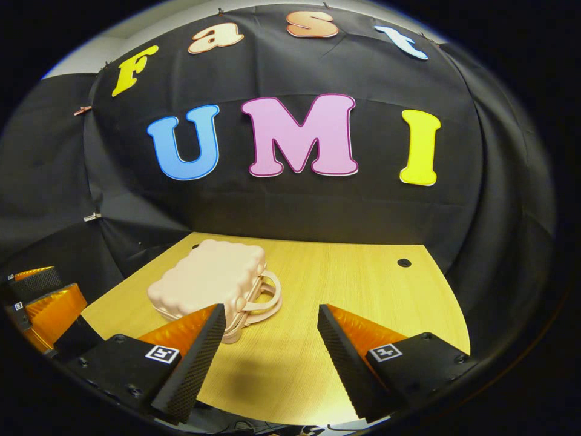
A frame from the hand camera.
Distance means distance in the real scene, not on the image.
Input: Determine the distance from point (338, 312) to point (272, 191). Reply in plain English.
Output: Point (338, 312) and point (272, 191) sit about 59.6cm from each other.
Input: Determine the distance from point (331, 255) to point (219, 95). Reply in plain English.
Output: Point (219, 95) lies at a distance from point (331, 255) of about 77.2cm.
Input: distance camera point (338, 312)
Reply in plain English.
Output: The distance between the lens and point (338, 312) is 12.6cm.
Input: Please compute the straight-line distance between point (322, 264) and point (380, 180). Reply in plain English.
Output: As the crow flies, point (322, 264) to point (380, 180) is 38.9cm.
Input: what depth is point (331, 255) at
Reply in plain English.
Output: The image puts point (331, 255) at a depth of 71.7cm.
Input: Let me know the depth of point (219, 95). Reply in plain English.
Output: Point (219, 95) lies at roughly 50.3cm from the camera.
Input: depth of point (322, 264)
Reply in plain English.
Output: Relative to the camera, point (322, 264) sits at a depth of 66.2cm.
Input: For this image, determine the depth of point (380, 180). Reply in plain English.
Output: From the lens, point (380, 180) is about 60.5cm away.
